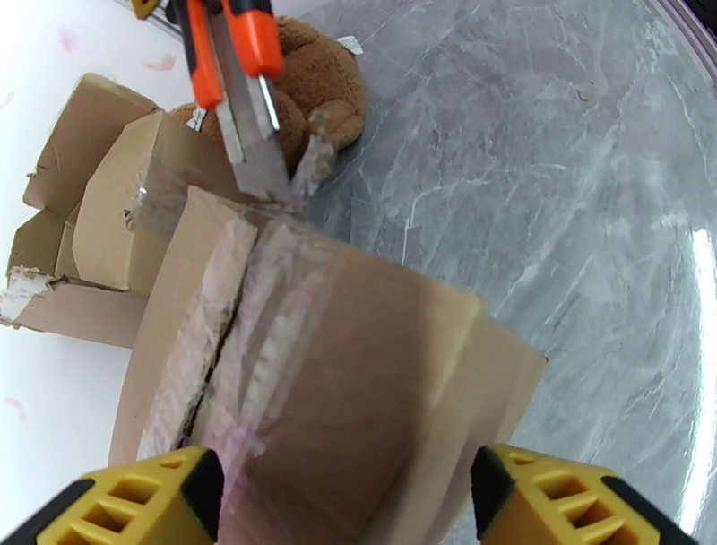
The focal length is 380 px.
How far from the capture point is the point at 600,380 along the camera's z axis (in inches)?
7.02

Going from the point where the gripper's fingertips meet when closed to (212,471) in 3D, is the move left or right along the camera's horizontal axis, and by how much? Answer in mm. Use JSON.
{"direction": "left", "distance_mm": 39}

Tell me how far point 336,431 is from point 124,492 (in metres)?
0.055

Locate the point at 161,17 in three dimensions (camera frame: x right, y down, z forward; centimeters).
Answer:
(-34.0, -47.5, 47.7)

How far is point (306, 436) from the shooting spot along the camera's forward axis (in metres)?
0.087

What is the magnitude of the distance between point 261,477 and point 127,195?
0.183m

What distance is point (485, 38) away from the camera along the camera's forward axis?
276 mm

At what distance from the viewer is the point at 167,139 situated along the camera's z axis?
21.4 cm

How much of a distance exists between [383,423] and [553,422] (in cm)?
16.7

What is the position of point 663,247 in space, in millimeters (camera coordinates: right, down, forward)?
(196, -21, 169)

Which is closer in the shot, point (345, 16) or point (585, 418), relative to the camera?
point (585, 418)

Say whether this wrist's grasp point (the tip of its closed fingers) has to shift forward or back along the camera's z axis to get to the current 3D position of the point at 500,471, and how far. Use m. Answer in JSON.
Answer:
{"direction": "back", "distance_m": 0.017}

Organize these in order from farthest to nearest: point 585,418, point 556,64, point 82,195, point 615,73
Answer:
point 82,195, point 556,64, point 615,73, point 585,418

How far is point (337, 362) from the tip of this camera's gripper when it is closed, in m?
0.030

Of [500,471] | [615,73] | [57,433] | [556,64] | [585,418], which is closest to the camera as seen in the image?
[500,471]

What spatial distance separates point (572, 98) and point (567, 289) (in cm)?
15.0

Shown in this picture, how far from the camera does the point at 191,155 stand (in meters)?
0.231

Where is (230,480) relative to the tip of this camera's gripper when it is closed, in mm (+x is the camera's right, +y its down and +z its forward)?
(-37, 10, 5)

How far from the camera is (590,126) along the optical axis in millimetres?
210

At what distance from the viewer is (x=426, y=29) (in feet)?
1.042

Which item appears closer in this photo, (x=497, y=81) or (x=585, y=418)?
(x=585, y=418)

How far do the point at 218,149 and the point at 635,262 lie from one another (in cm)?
29.8

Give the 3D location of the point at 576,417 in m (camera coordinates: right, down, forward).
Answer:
(0.135, 0.081, 0.181)

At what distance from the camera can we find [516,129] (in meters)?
0.244

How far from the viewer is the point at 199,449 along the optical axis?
0.085m

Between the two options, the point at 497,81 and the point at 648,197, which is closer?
the point at 648,197

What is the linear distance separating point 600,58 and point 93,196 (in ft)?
1.312
